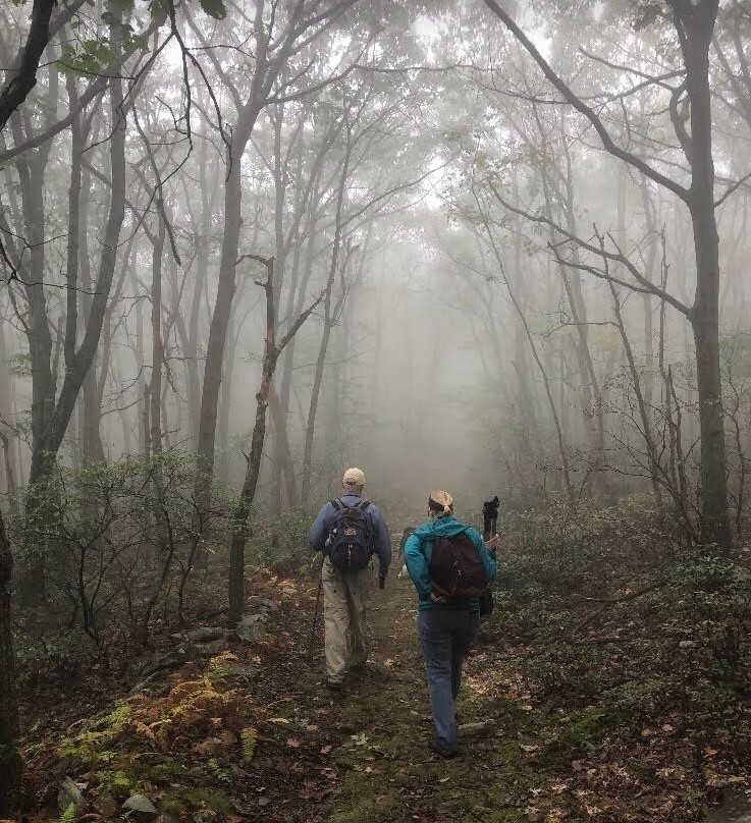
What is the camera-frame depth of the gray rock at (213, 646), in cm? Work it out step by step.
Opposite edges: (196, 651), (227, 644)
True span across the line of sight: about 34.1 cm
Span in pixels = sqrt((227 - 196)^2 + (651 - 644)^2) = 32 px
Focal length: about 590 px
Depth = focal length * true span / span in pixels = 590 * 34.1 / 32 = 628.7 cm
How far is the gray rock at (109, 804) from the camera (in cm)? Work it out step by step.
Opposite edges: (107, 792), (107, 819)
True span across the line of sight: about 15.2 cm
Span in pixels = 819 - 792 = 27 px
Depth = focal length * true span / span in pixels = 590 * 15.2 / 27 = 332.1 cm
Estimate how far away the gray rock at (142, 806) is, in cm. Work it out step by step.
Opposite edges: (127, 798), (156, 817)
True span across the line of sight: about 19.2 cm
Span in pixels = sqrt((156 - 127)^2 + (817 - 798)^2) = 35 px
Depth = focal length * true span / span in pixels = 590 * 19.2 / 35 = 323.7 cm
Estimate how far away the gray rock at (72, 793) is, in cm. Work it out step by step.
Opposite edges: (67, 777), (67, 810)
True span across the line of sight: about 18.4 cm
Span in pixels = 810 - 777 = 33 px
Depth = focal length * true span / span in pixels = 590 * 18.4 / 33 = 329.0 cm
